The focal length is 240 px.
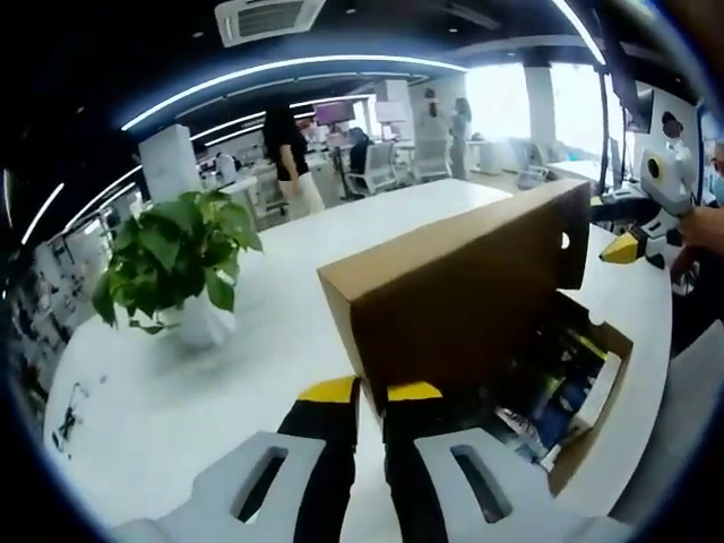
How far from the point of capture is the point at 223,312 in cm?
41.0

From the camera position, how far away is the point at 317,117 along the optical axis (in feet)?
8.61

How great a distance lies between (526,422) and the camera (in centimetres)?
16.6

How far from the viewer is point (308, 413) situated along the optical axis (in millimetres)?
73

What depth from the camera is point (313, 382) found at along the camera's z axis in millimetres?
314

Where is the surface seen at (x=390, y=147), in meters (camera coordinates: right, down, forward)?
(0.230, -1.416, 2.523)

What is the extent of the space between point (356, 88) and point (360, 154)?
4551mm

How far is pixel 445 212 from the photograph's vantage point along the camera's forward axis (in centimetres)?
78.5

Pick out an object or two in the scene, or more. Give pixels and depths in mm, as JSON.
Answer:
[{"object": "white counter", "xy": [225, 361], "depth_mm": 355}]

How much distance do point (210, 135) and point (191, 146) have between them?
864 mm

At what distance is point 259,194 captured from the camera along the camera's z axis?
2.68 meters

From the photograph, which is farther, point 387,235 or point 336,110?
point 336,110

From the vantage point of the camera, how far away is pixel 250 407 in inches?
10.92

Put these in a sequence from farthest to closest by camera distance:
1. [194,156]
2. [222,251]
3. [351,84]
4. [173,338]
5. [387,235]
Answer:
1. [351,84]
2. [194,156]
3. [387,235]
4. [173,338]
5. [222,251]

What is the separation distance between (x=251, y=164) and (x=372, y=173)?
180.25 inches

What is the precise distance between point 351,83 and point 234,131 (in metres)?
3.23

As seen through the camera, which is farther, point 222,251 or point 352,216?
point 352,216

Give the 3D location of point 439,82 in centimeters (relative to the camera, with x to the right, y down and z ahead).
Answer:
(171.1, -468.6, 443.7)
